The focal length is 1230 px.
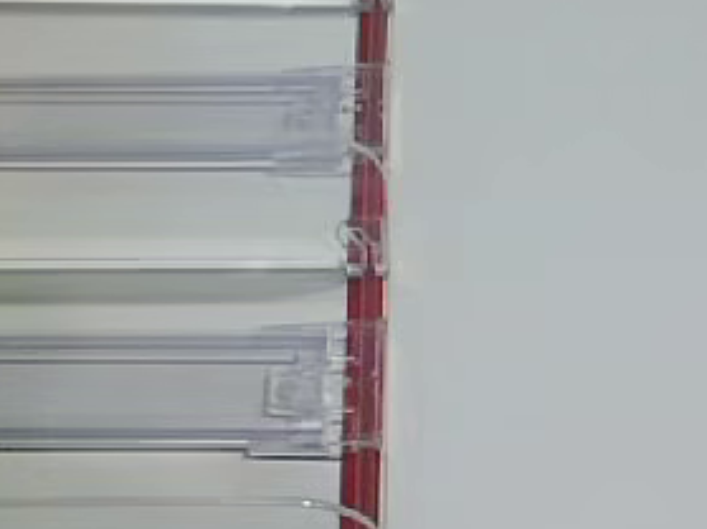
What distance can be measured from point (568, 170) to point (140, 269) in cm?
13.1

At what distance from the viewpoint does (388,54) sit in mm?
408

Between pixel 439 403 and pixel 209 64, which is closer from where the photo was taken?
pixel 439 403

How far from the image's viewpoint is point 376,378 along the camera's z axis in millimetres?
325

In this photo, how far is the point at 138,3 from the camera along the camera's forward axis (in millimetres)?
427

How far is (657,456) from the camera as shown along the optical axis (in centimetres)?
31.6

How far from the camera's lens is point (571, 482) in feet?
1.03

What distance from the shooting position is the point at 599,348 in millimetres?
336

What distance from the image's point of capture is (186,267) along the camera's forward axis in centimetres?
35.3

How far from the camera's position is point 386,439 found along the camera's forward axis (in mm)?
318

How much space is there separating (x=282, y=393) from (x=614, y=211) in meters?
0.12

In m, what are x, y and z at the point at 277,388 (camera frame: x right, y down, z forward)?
(-0.020, 0.033, 0.327)

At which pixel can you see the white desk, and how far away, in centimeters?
(660, 221), 36.2 centimeters

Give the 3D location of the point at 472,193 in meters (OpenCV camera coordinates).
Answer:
(0.036, -0.021, 0.370)

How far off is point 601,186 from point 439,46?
77mm

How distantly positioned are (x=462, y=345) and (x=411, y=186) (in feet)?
0.20

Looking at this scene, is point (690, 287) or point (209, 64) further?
point (209, 64)
